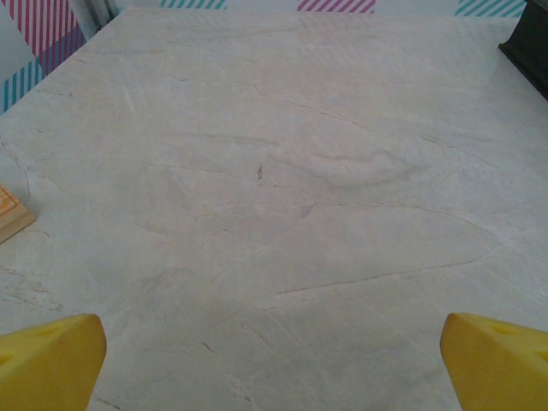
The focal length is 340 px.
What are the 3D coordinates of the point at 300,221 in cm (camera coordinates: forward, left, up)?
(18.7, -1.8, -0.8)

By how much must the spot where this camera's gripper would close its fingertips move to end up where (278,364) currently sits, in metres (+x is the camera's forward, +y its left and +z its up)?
(0.047, -0.003, -0.031)

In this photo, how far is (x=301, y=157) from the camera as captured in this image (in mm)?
220

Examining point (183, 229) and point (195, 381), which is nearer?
point (195, 381)

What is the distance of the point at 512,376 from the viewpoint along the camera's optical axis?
0.221 ft

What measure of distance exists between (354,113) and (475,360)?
0.20 metres

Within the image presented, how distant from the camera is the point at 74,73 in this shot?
310mm

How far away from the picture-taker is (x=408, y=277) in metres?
0.16

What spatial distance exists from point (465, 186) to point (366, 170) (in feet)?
0.19

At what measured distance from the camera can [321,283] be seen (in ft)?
0.53

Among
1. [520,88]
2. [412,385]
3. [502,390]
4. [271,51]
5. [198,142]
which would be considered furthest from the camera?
[271,51]

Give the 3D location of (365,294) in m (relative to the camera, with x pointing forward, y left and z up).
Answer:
(0.158, -0.045, -0.041)

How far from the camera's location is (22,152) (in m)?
0.24

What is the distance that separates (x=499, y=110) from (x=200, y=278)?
9.48 inches

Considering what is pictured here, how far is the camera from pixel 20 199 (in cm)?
20.7

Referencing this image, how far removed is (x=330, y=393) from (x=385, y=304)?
0.05 m

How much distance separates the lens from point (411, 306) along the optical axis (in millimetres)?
153

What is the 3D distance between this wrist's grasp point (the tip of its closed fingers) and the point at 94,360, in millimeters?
48

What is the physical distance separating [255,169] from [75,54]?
10.06 inches

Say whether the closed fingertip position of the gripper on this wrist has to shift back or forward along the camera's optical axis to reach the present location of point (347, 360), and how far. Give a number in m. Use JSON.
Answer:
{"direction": "forward", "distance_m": 0.047}

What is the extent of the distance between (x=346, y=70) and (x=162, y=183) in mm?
186

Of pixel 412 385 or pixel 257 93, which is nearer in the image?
pixel 412 385

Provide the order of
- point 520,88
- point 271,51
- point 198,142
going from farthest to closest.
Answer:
point 271,51
point 520,88
point 198,142

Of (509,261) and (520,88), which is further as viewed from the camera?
(520,88)

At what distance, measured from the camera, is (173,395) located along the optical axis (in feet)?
0.44

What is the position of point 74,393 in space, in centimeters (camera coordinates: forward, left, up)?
(8.1, 4.7, -4.5)

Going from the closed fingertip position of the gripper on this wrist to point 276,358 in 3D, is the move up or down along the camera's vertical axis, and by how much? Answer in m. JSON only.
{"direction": "down", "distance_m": 0.029}
